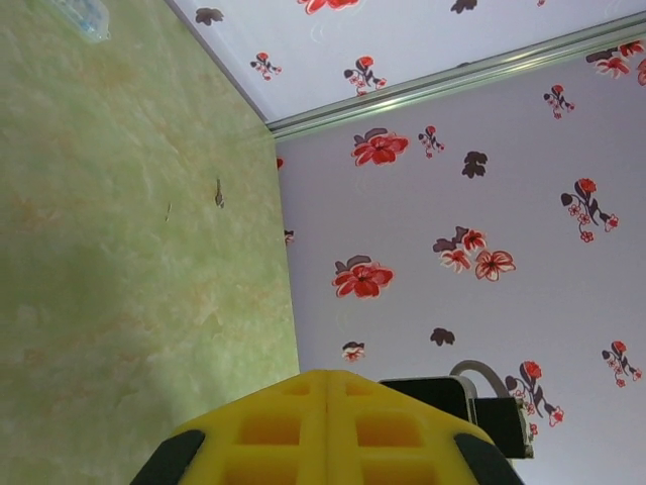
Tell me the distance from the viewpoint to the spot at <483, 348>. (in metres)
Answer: 0.694 metres
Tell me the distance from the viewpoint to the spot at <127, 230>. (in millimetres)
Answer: 369 millimetres
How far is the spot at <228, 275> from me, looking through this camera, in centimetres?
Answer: 53.7 centimetres
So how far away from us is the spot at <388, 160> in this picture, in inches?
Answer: 32.4 inches
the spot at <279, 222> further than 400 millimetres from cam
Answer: Yes
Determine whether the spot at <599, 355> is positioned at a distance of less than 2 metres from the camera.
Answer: Yes
